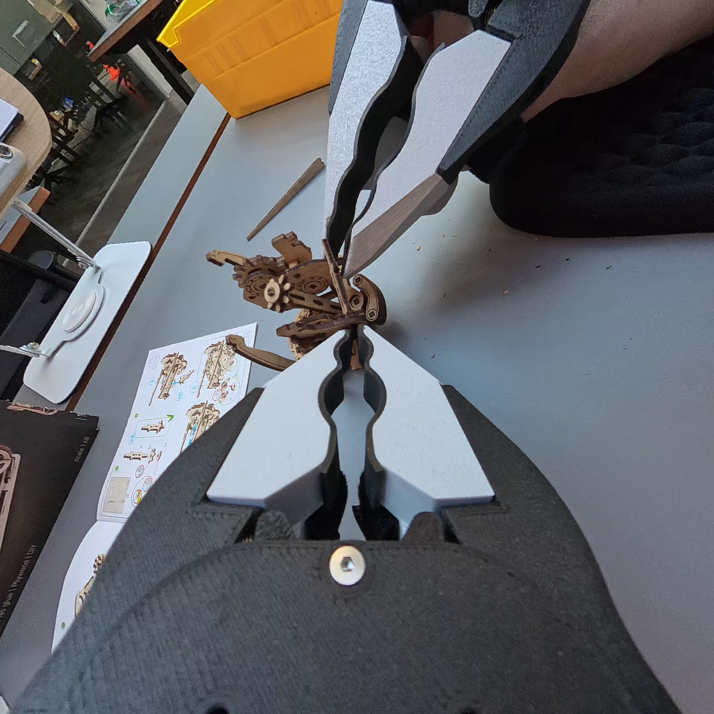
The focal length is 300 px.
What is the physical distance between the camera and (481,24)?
10.4 centimetres

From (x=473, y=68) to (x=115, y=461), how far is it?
0.352 m

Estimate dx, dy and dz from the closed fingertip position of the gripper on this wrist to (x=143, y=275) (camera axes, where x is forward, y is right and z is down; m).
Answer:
(0.229, -0.272, -0.089)

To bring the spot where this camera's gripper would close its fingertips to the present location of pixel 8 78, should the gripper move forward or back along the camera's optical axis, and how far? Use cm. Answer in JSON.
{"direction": "forward", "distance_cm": 12.6}

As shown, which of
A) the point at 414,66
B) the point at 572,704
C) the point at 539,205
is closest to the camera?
the point at 572,704

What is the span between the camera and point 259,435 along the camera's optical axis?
0.259ft

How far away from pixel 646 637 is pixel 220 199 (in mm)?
467

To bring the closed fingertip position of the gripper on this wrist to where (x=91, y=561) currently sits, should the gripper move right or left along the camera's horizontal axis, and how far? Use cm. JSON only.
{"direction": "left", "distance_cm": 19.5}

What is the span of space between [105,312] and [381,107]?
0.413 meters

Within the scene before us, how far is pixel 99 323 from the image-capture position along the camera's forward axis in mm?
370

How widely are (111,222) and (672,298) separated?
3.948m

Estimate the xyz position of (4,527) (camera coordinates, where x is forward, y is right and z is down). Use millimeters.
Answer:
(241, -284, 137)

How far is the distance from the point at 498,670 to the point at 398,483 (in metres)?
0.032

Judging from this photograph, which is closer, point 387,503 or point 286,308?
point 387,503

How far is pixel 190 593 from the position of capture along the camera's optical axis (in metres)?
0.047

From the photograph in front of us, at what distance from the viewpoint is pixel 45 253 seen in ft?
3.520

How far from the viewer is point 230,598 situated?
4.7cm

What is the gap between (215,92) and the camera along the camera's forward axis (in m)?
0.391

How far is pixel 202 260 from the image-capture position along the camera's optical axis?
0.325 metres

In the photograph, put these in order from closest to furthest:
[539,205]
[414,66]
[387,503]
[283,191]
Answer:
[387,503] → [414,66] → [539,205] → [283,191]

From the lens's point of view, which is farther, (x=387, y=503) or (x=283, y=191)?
(x=283, y=191)

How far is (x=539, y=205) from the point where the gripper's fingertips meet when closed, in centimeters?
12.1

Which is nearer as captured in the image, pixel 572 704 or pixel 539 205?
pixel 572 704

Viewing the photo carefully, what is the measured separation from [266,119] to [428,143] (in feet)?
1.233

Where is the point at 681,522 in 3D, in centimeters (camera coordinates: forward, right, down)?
(10.9, 11.8, 6.0)

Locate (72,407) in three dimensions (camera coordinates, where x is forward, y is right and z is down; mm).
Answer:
(334, -318, 56)

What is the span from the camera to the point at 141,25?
1591mm
